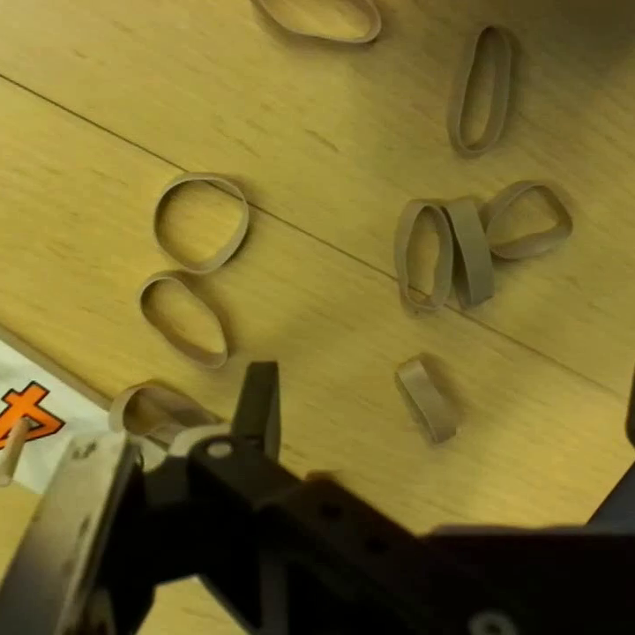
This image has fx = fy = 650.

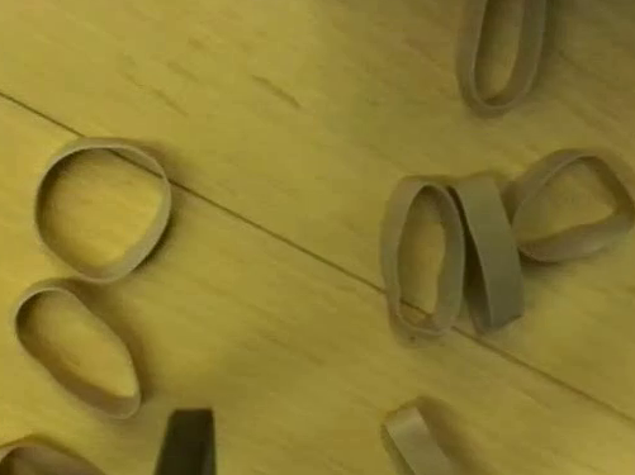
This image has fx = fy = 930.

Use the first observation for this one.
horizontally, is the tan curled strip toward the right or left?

Left.

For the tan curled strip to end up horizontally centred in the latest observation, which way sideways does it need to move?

Right.

